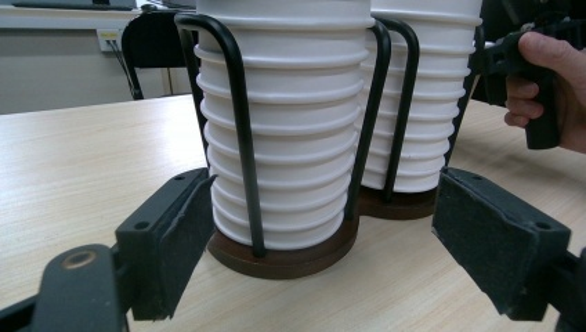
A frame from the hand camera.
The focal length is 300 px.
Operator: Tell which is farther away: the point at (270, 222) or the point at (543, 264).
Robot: the point at (270, 222)
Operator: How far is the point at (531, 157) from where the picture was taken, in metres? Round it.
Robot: 0.33 m
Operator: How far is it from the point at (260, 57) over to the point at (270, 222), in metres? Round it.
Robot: 0.09 m
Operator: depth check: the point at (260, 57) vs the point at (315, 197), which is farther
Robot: the point at (315, 197)
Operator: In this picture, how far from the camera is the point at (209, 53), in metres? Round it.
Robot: 0.13 m
